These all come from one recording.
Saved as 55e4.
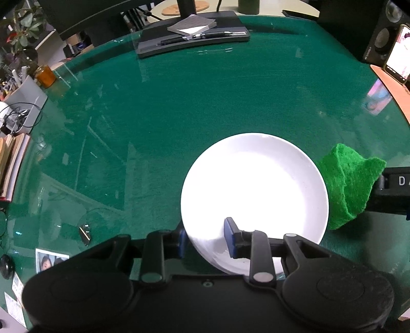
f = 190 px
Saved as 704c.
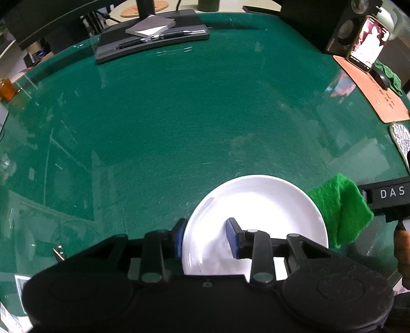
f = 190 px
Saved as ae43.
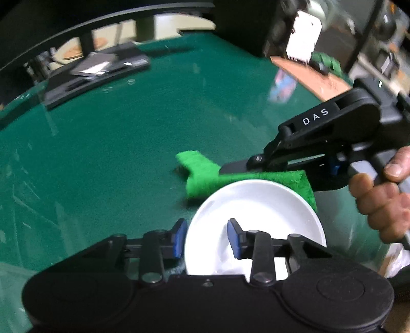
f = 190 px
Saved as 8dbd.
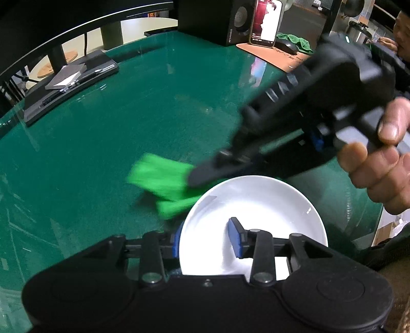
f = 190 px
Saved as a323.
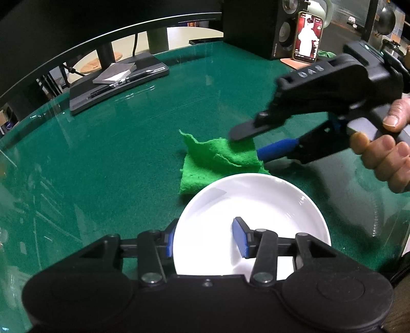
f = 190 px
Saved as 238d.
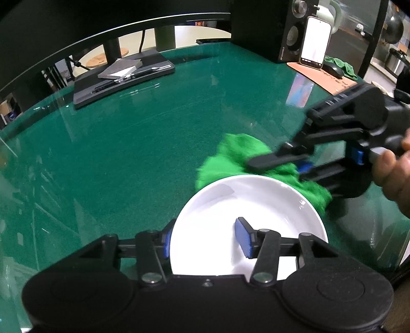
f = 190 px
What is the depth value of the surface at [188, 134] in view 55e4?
The depth is 28.8 centimeters.
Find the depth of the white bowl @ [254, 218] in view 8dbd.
I'd estimate 15.3 centimeters.
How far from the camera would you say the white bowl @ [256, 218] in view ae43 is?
The depth is 15.3 centimeters.
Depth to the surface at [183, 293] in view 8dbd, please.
Estimated at 5.3 centimeters.
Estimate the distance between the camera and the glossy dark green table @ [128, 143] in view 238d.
The camera is 24.6 centimeters from the glossy dark green table @ [128, 143] in view 238d.
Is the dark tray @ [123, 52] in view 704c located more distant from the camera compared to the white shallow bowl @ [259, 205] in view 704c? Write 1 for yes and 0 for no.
1
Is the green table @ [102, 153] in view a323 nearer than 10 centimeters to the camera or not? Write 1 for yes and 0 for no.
0
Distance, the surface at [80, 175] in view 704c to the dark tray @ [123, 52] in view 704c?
It comes to 24.3 centimeters.
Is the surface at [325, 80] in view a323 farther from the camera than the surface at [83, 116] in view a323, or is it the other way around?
The surface at [83, 116] in view a323, it's more distant.
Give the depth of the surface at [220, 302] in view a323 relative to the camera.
The surface at [220, 302] in view a323 sits about 4.8 centimeters away.
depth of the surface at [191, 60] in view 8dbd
I'd estimate 35.4 centimeters.
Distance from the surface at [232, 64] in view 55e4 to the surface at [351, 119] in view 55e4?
About 26.6 centimeters.
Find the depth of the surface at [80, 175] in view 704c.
Roughly 19.3 centimeters from the viewpoint.
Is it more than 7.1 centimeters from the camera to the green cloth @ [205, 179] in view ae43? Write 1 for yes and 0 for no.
1
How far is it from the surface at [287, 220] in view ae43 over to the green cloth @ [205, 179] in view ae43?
It's about 8.4 centimeters.
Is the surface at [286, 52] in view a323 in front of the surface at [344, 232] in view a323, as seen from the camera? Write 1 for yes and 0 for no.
0
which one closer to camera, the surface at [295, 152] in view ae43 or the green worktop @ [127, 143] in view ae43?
Looks like the surface at [295, 152] in view ae43.
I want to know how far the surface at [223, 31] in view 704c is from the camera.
About 31.8 centimeters.
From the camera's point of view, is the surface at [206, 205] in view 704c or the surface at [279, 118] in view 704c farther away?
Looks like the surface at [279, 118] in view 704c.
